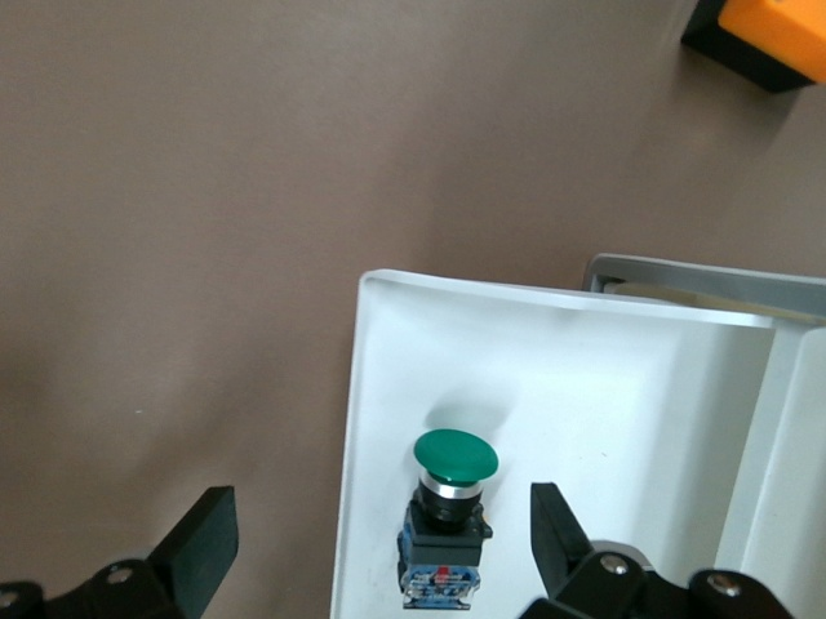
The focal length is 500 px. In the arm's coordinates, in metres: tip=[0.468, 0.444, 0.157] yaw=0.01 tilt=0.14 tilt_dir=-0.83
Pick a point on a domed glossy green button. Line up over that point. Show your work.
Domed glossy green button: at (457, 457)
Going straight down, the gripper lands at: (377, 407)
Gap right in the image: about 0.035 m
Gap up in the image: about -0.018 m
Image right, in the arm's axes = (cos(yaw), sin(yaw)) = (cos(0.01), sin(0.01)) = (1.000, 0.010)
Image up, in the arm's axes = (-sin(yaw), cos(yaw)) = (-0.010, 1.000)
Move = gap right * image right + gap up * image up = 0.035 * (1.000, 0.010) + (-0.018) * (-0.010, 1.000) = (0.035, -0.018) m
New position = tip + move = (0.468, 0.444) + (0.035, -0.018) = (0.503, 0.426) m
Distance to move = sqrt(0.035^2 + (-0.018)^2) = 0.039 m
Lined up before the move (within 0.02 m)? 0.039 >= 0.02, so no
